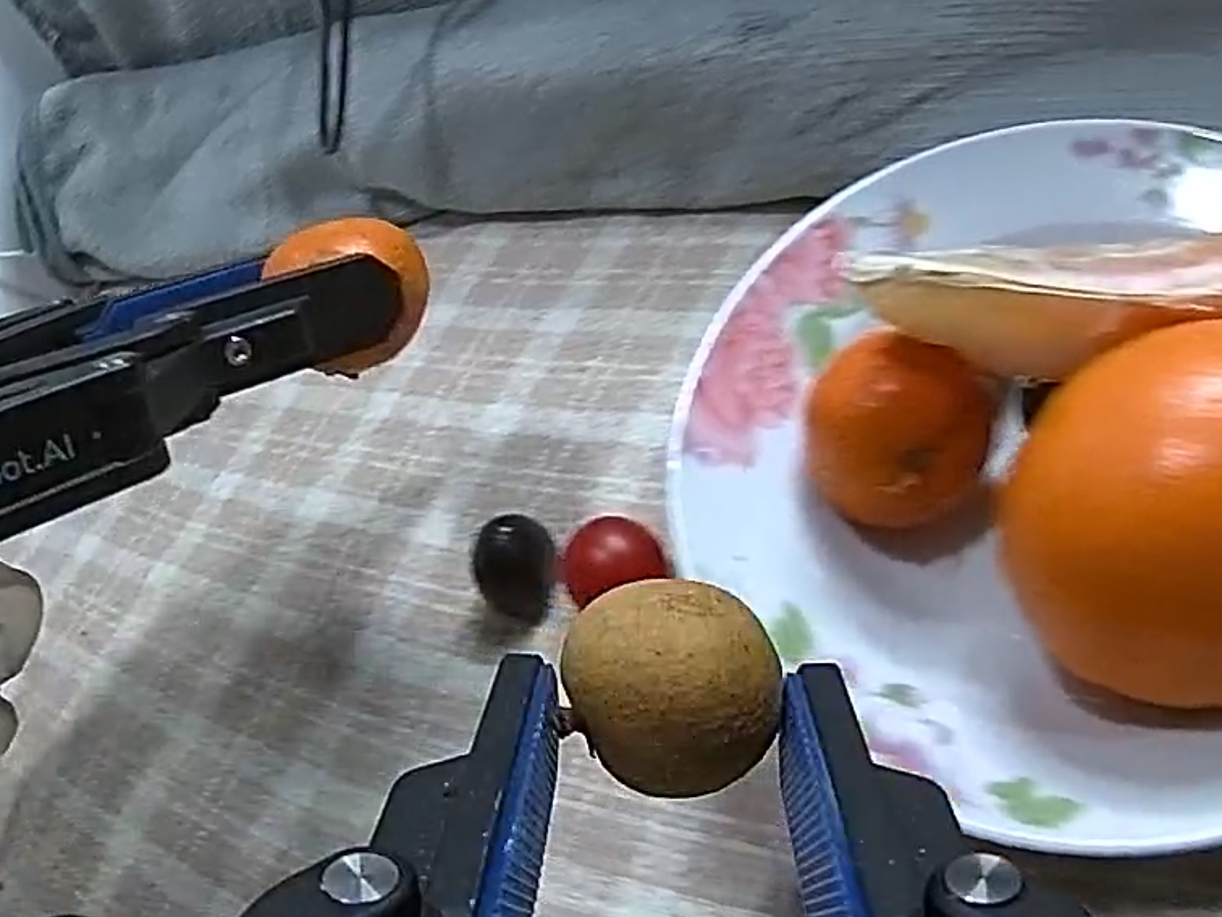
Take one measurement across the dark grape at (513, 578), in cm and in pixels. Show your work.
Actual size ≈ 2.6 cm
Opposite edges: (513, 513), (513, 623)
Apparent size = 623 - 513 = 110 px
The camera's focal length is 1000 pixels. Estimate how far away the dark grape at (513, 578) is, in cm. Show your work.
Depth = focal length × actual size / apparent size = 1000 × 2.6 / 110 = 23.6 cm
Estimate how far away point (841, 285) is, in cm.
23.4
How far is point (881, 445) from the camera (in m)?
0.186
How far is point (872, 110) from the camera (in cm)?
26.0
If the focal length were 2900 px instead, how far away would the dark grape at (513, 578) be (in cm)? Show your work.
Depth = focal length × actual size / apparent size = 2900 × 2.6 / 110 = 68.5 cm
